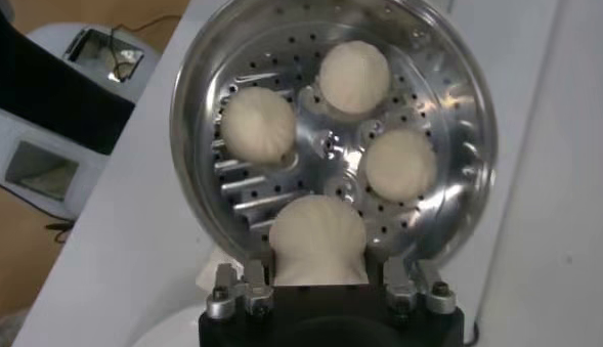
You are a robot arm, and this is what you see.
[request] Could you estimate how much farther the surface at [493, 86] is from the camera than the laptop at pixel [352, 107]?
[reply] Not in this picture.
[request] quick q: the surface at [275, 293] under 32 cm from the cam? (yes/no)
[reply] Yes.
